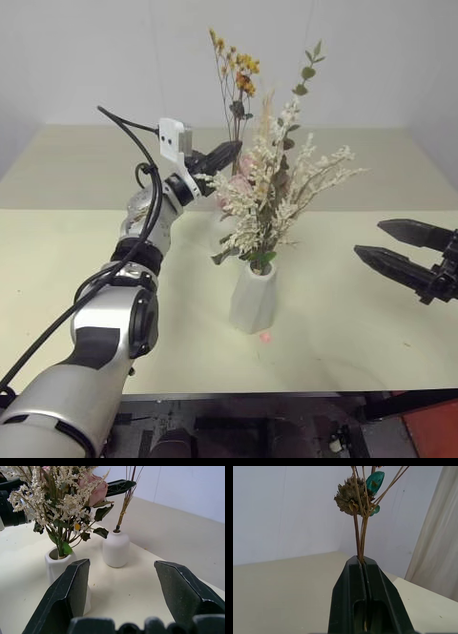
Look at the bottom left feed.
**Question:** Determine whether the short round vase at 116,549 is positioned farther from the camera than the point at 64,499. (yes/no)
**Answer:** Yes

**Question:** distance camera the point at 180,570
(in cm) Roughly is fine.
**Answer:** 7 cm or so.

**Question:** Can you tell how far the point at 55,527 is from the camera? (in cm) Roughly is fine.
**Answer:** It's roughly 19 cm from the lens.

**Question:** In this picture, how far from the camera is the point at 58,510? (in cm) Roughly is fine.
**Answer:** Estimated at 17 cm.

